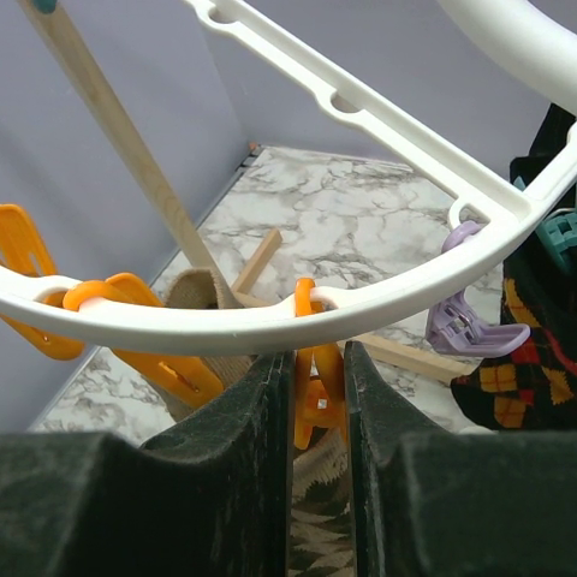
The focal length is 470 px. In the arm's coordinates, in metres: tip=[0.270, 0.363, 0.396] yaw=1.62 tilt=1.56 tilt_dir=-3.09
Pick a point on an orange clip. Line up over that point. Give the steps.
Orange clip: pixel (319, 403)
Where the gripper would land: (319, 353)
Offset right in the picture ≈ -0.003 m
Offset up in the picture ≈ -0.011 m
Picture right, in the arm's axes = (cos(yaw), sin(yaw)) = (cos(1.62), sin(1.62)) = (-0.049, 0.999)
Picture up, in the arm's axes = (-sin(yaw), cos(yaw)) = (-0.999, -0.049)
Move = offset right * picture right + offset up * picture up = -0.003 * (-0.049, 0.999) + (-0.011) * (-0.999, -0.049) = (0.011, -0.002) m
Goal = tip + move = (0.270, 0.363) + (0.011, -0.002) = (0.281, 0.361) m
Length of the move = sqrt(0.011^2 + (-0.002)^2) = 0.011 m
Lined up already (within 0.02 m)? 0.011 < 0.02, so yes
